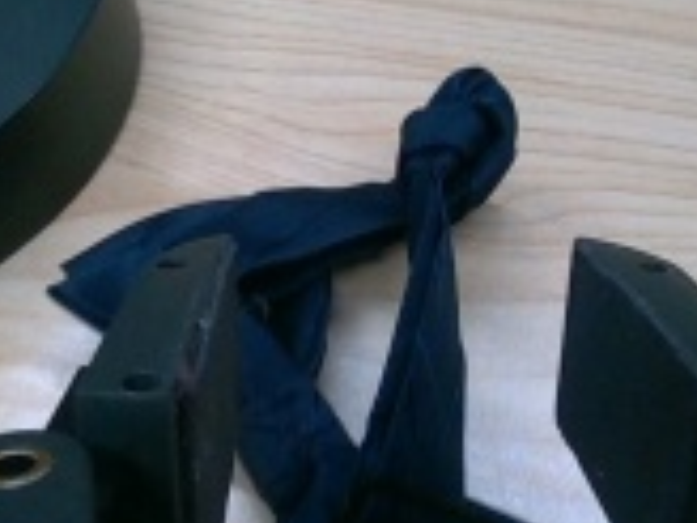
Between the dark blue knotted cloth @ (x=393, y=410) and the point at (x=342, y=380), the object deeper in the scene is the point at (x=342, y=380).
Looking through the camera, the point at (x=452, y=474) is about 0.14 m away.
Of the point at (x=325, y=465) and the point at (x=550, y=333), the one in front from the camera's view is the point at (x=325, y=465).
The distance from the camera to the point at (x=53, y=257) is 0.19 m.
